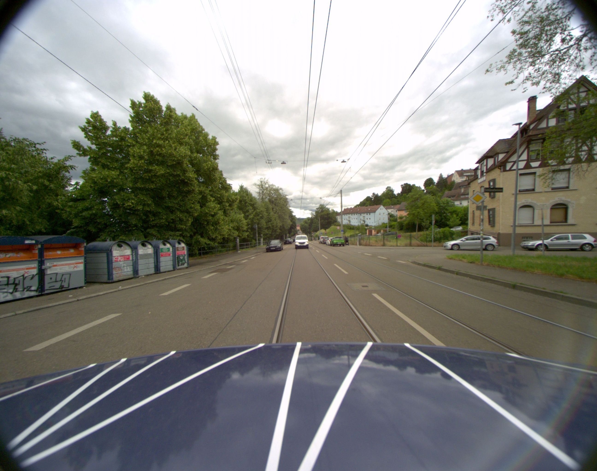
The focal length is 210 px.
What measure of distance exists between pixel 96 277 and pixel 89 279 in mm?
385

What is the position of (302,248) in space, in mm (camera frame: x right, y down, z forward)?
(402, 1436, 29021)

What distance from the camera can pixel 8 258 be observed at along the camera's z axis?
6194mm

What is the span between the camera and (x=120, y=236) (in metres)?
13.1

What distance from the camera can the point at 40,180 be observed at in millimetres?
8596

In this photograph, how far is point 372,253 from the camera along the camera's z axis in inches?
795

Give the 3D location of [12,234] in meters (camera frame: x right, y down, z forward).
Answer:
(-11.32, -0.14, 8.27)

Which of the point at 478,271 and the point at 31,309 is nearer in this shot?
the point at 31,309

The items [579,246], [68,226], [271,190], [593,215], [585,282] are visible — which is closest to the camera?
[585,282]

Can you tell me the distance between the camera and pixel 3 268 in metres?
5.89

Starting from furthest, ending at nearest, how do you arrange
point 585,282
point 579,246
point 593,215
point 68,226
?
1. point 593,215
2. point 579,246
3. point 68,226
4. point 585,282

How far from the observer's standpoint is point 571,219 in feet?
63.5

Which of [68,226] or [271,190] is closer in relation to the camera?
[68,226]

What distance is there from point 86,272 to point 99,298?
215 cm

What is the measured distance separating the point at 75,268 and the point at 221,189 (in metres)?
15.9

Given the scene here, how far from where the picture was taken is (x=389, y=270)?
9.90 meters

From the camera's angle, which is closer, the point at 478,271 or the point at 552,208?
the point at 478,271

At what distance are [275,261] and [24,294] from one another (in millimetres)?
10626

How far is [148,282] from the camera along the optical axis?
9197 mm

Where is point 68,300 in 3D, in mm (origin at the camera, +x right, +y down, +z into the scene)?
(-7487, 2018, 6787)

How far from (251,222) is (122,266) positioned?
2094 cm

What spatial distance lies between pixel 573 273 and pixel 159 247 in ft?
52.8

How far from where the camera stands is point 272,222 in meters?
45.6
